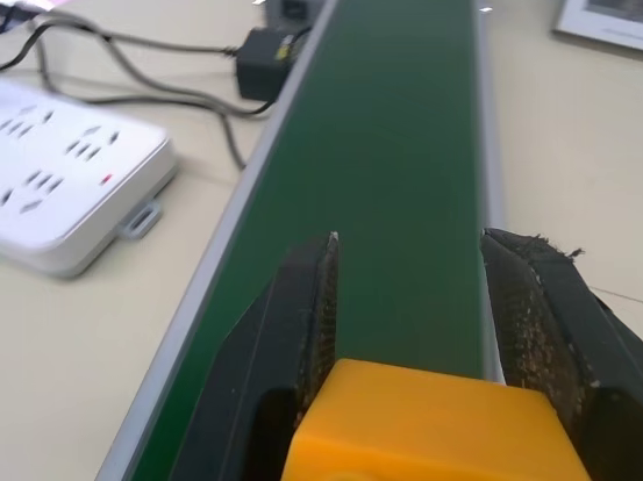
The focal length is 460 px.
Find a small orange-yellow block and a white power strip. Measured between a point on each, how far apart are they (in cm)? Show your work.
Small orange-yellow block: at (428, 425), depth ~ 5.9 cm
White power strip: at (64, 196), depth ~ 22.4 cm
Difference in the image plane ~ 16.1 cm
Depth difference = 22.4 - 5.9 = 16.5 cm
Straight-line distance = sqrt(difference in the image plane**2 + depth difference**2) = sqrt(16.1**2 + 16.5**2) = 23.1 cm
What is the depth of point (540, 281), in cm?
7.3
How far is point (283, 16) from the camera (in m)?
0.397
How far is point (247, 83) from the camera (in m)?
0.321
